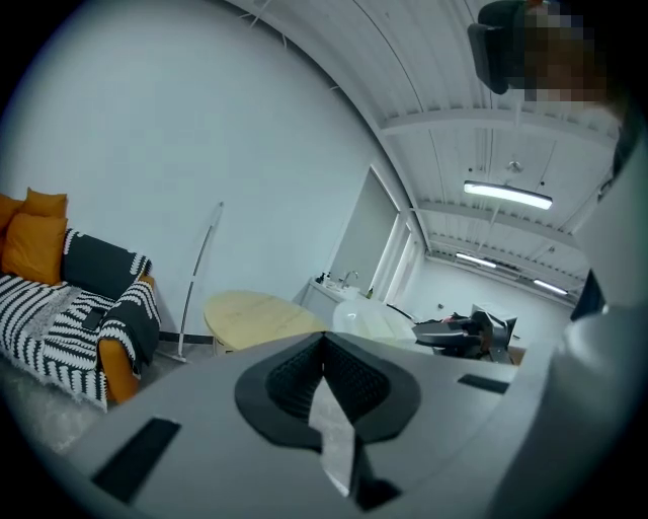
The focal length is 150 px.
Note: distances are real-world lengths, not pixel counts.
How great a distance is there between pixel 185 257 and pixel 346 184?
161.7 centimetres

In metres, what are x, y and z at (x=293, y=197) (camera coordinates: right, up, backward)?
(-0.264, 0.522, -1.217)

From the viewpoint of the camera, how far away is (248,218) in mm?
1025

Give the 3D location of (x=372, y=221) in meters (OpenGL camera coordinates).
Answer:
(0.754, 0.601, -2.333)

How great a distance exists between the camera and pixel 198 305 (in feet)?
2.980

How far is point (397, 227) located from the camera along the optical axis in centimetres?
300.7

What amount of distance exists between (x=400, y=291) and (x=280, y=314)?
4.194 metres

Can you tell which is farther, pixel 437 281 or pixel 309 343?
pixel 437 281

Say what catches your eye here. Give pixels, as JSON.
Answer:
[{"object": "plate", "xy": [381, 318]}]

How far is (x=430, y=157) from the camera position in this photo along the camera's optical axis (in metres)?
1.679

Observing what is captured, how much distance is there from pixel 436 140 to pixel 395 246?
2.019 metres

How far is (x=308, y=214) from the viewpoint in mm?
1362

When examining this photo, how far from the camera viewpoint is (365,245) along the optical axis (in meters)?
2.362

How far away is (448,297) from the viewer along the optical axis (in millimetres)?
4140

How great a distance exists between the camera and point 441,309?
4.185 metres

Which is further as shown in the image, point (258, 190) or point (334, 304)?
point (334, 304)

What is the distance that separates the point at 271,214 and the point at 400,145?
6.737 feet

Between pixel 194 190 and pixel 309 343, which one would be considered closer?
pixel 309 343
